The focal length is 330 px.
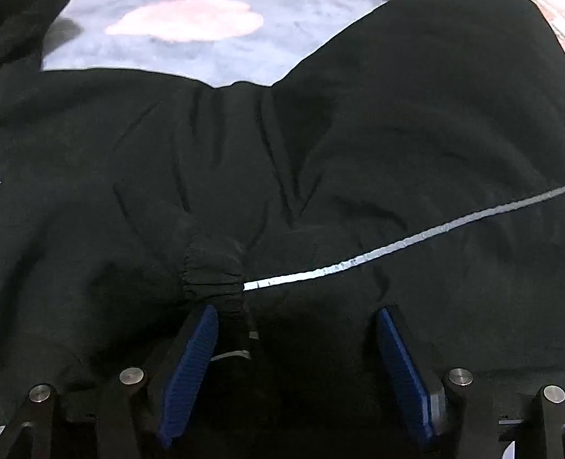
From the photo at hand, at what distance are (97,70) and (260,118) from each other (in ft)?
0.370

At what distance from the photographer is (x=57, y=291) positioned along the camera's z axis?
105 millimetres

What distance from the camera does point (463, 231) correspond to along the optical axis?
11.9 cm

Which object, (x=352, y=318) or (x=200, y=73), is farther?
(x=200, y=73)

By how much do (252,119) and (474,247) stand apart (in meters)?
0.118

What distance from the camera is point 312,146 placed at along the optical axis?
14.7 centimetres

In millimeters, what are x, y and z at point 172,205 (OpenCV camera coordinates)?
(-45, -10, 132)

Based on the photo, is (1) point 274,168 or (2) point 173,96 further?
(2) point 173,96

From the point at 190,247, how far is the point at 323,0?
41.5 centimetres

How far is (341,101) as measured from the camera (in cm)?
14.8

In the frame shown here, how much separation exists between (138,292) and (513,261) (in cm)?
14.7

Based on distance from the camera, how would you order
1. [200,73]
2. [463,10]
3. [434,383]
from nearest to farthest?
[434,383] → [463,10] → [200,73]

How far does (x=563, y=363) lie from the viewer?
3.87 inches

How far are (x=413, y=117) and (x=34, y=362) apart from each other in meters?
0.182

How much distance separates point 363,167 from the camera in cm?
13.5

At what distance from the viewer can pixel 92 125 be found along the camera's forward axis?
0.492 ft

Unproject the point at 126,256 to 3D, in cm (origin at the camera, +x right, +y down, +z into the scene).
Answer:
(-5.9, 1.0, 11.7)

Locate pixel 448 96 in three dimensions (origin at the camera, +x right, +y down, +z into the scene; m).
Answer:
(0.075, -0.060, 0.131)

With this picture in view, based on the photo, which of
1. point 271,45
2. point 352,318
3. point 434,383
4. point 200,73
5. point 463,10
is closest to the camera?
point 434,383

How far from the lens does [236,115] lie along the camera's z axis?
0.533ft

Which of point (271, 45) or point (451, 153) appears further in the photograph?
point (271, 45)

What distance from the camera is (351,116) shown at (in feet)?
0.471

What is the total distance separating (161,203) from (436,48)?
5.80 inches
